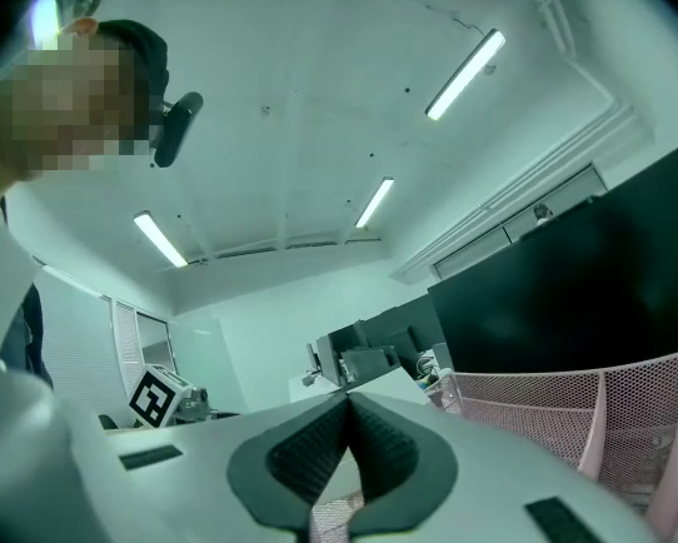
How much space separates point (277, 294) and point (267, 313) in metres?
0.410

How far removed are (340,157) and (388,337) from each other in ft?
8.377

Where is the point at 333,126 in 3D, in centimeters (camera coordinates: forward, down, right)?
(208.7, -179.6, -9.3)

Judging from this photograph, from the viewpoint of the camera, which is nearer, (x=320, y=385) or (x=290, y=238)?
(x=320, y=385)

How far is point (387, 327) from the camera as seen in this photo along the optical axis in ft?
3.766

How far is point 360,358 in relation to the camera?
1.211 m

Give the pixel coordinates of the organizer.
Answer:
[602, 419]

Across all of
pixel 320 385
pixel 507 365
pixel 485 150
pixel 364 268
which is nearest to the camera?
pixel 507 365

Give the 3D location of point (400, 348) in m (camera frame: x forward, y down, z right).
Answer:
(1.012, 0.449, 0.361)

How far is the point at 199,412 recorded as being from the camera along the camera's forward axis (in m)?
0.191

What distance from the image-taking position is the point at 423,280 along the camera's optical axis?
4070 millimetres

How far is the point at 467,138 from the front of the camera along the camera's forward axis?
233.2 centimetres

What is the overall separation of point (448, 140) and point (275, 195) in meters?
2.890

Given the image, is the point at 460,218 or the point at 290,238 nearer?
the point at 460,218

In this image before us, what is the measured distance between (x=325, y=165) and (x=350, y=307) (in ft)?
8.558

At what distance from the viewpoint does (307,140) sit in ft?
7.124

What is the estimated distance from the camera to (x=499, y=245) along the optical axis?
258.0cm

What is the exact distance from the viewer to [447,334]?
0.328 m
